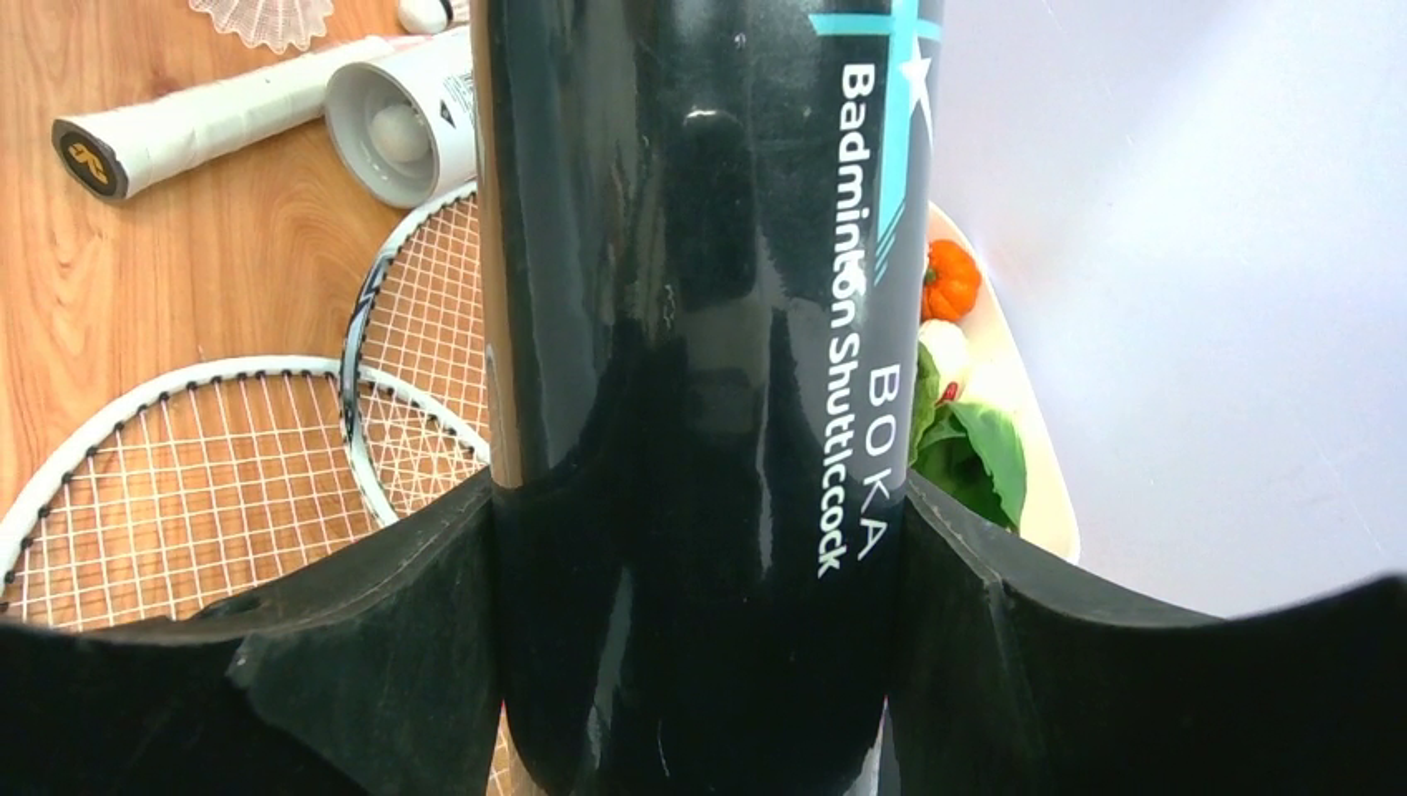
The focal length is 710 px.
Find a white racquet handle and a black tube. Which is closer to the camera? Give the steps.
White racquet handle: pixel (130, 145), depth: about 25.6 cm
Black tube: pixel (705, 136), depth: about 7.6 cm
Compare the depths: 7.6 < 25.6
Answer: black tube
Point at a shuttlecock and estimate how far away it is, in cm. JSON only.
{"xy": [271, 32], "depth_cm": 34.5}
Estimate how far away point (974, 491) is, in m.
0.444
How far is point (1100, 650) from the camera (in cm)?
6.0
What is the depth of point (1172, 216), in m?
0.574
